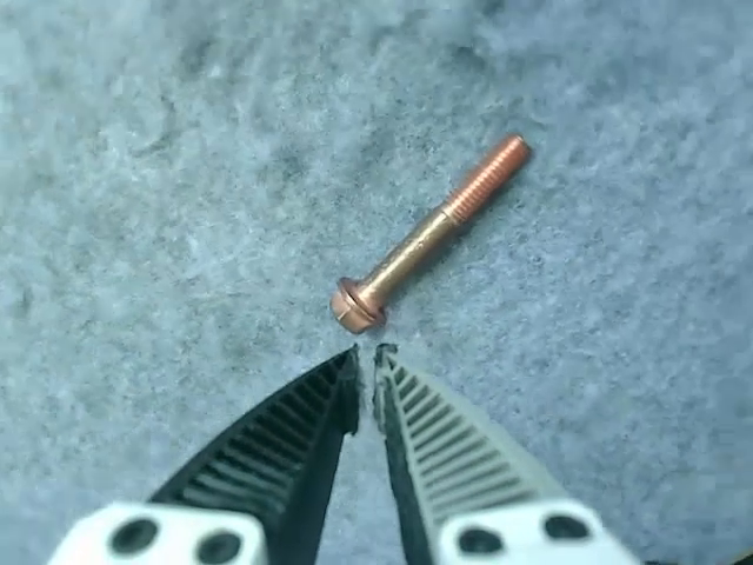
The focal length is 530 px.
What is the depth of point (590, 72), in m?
0.145
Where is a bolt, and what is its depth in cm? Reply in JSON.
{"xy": [424, 236], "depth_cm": 15.5}
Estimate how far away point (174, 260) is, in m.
0.176
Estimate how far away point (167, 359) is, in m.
0.187
